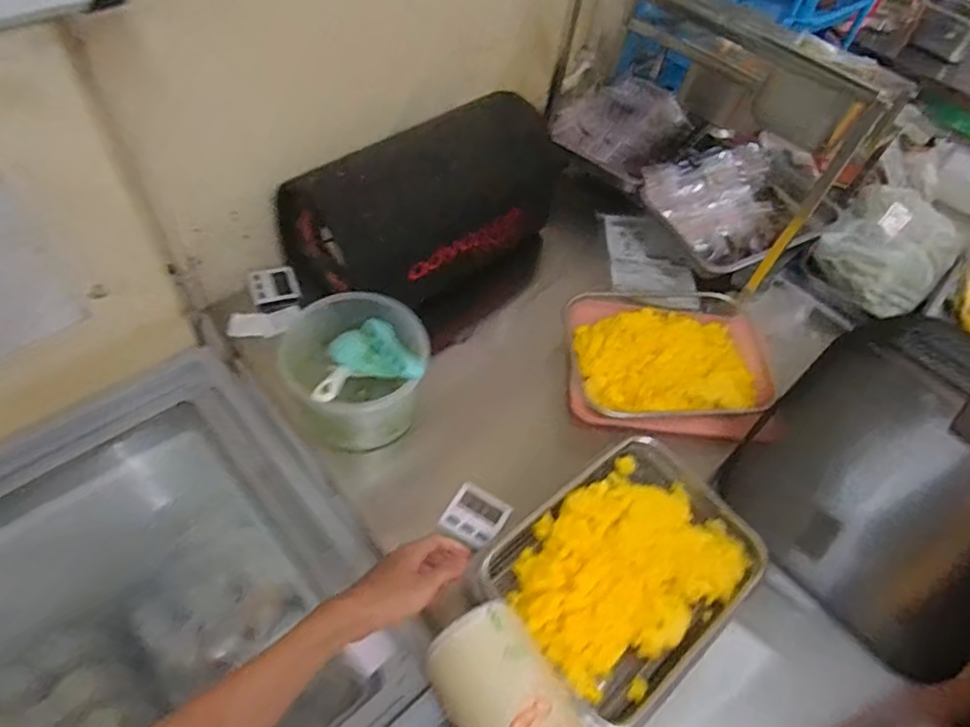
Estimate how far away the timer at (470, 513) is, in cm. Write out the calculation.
Endpoints: (448, 504), (498, 533)
Physical span ≈ 7.1 cm
Span in pixels = √((498 − 448)² + (533 − 504)²) = 58 px
Focal length ≈ 610 px
Depth = focal length × physical span / span in pixels = 610 × 7.1 / 58 = 74.7 cm
